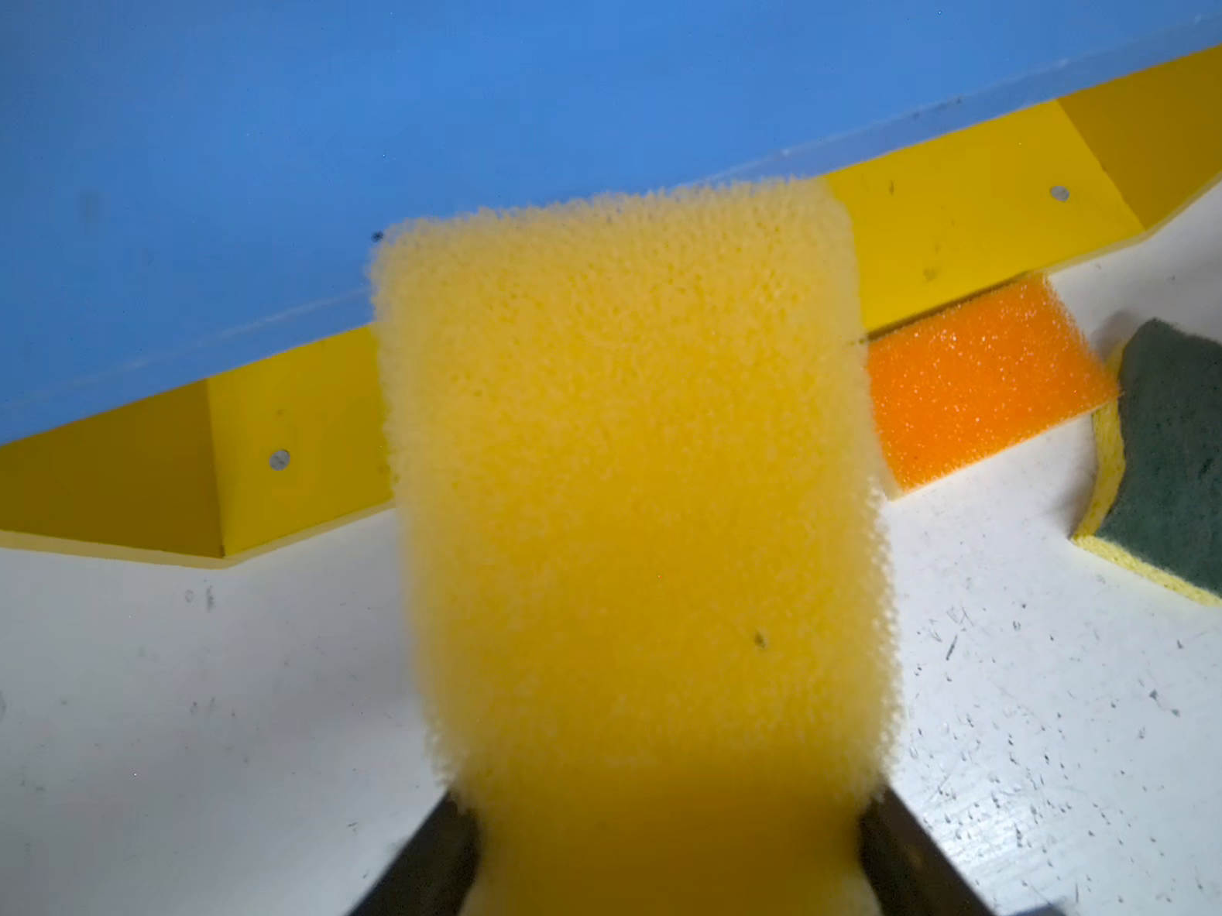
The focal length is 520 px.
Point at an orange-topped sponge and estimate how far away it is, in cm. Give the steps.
Position in the image: (990, 369)
Opposite edges: (876, 421), (1080, 332)
Size in pixels = √((1080 - 876)² + (421 - 332)²) = 223 px
Physical size ≈ 11.1 cm
Depth = focal length · physical size / size in pixels = 520 · 11.1 / 223 = 25.9 cm
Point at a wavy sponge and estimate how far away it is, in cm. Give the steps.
Position in the image: (1187, 514)
Opposite edges: (1171, 589), (1213, 341)
Size in pixels = √((1213 - 1171)² + (589 - 341)²) = 252 px
Physical size ≈ 11.4 cm
Depth = focal length · physical size / size in pixels = 520 · 11.4 / 252 = 23.5 cm
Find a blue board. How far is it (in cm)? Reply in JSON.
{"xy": [175, 159], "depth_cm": 13.9}
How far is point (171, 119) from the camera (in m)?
0.142
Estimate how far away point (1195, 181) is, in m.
0.249
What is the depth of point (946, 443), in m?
0.241
